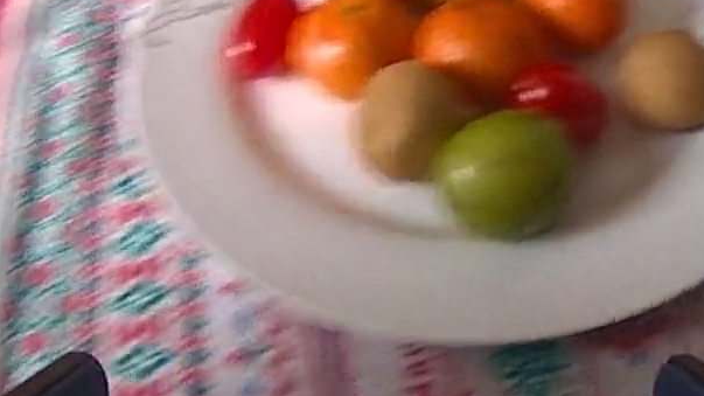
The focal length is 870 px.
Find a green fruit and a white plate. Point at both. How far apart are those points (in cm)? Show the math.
Green fruit: at (504, 171), depth ≈ 19.2 cm
White plate: at (258, 166), depth ≈ 23.0 cm
Offset in the image plane ≈ 6.0 cm
Depth offset = 23.0 − 19.2 = 3.8 cm
Straight-line distance = √(offset in the image plane² + depth offset²) = √(6.0² + 3.8²) = 7.1 cm
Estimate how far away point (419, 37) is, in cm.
23.0
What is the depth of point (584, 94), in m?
0.211
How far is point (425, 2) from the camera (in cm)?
25.0
